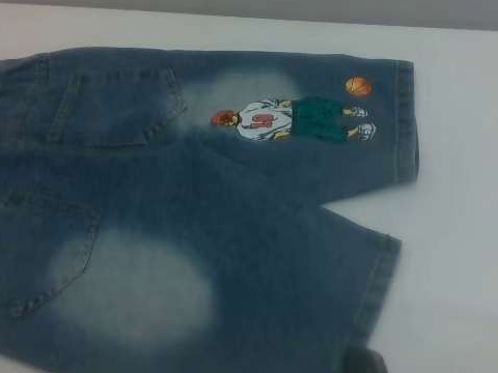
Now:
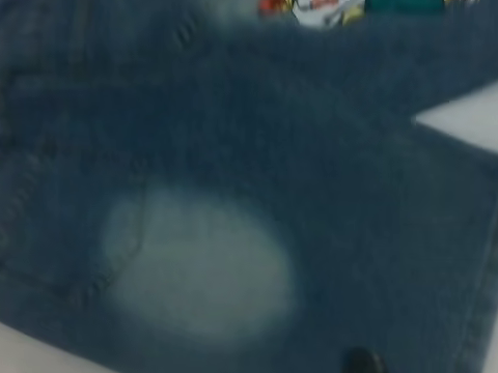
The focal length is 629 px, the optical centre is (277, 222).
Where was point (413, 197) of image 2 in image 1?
[314, 255]
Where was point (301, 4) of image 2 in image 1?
[243, 124]
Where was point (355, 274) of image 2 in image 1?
[264, 304]
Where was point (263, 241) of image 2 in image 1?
[192, 276]
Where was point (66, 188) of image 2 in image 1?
[26, 224]
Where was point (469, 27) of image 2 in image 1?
[363, 154]
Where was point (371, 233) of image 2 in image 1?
[280, 277]
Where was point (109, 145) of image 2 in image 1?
[72, 197]
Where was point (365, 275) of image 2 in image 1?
[272, 305]
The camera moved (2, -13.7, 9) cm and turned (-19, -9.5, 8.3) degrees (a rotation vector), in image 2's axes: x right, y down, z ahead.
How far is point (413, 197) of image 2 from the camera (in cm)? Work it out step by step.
Match in image 1: (314, 255)
Lens distortion: small
Without the rotation = (314, 255) rotated by (19, 9.5, -8.3) degrees = (414, 26)
Parallax in y = 26 - 197 = -171 px
Pixels from centre = 26 - 222 = -196 px
Depth = (focal length * move down - pixels from centre * move ahead) / parallax = (629 * (-13.7) - (-196) * 9) / (-171) = (-8617.3 - (-1764)) / (-171) = -6853.3 / (-171) = 40.1 cm
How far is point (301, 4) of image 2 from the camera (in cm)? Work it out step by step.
Match in image 1: (243, 124)
Lens distortion: small
Without the rotation = (243, 124) rotated by (19, 9.5, -8.3) degrees = (318, -112)
Parallax in y = -112 - 4 = -116 px
Pixels from centre = -112 - 222 = -334 px
Depth = (focal length * move down - pixels from centre * move ahead) / parallax = (629 * (-13.7) - (-334) * 9) / (-116) = (-8617.3 - (-3006)) / (-116) = -5611.3 / (-116) = 48.4 cm
